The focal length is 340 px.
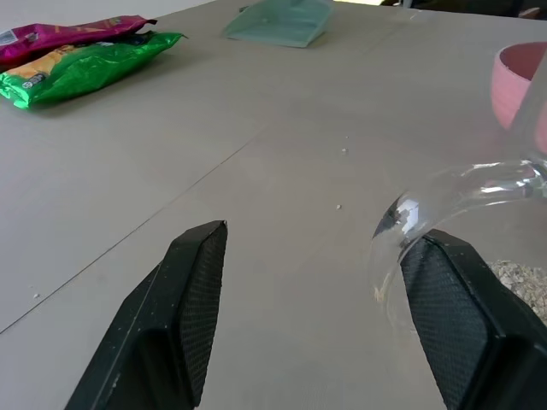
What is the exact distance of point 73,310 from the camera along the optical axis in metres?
0.15

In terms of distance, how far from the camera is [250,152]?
243 mm

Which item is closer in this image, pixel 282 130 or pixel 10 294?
pixel 10 294

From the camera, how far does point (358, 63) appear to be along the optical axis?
1.255 feet

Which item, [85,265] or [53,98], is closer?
[85,265]

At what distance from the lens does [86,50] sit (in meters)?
0.35

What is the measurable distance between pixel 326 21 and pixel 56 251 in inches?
18.54

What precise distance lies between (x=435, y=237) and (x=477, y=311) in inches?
0.93

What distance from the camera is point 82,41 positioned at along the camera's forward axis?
375mm

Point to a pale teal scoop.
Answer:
[280, 20]

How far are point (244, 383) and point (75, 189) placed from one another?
17.8 cm

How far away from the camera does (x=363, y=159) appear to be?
23.0 cm

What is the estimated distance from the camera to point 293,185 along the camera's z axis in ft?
0.69

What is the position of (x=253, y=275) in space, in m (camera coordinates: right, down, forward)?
(-0.010, 0.032, 0.155)

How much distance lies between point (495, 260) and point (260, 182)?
13.5 cm

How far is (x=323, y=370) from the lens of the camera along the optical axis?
12.0cm

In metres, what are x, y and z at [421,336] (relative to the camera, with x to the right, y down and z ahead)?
(0.037, 0.033, 0.083)

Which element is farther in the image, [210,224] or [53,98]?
[53,98]
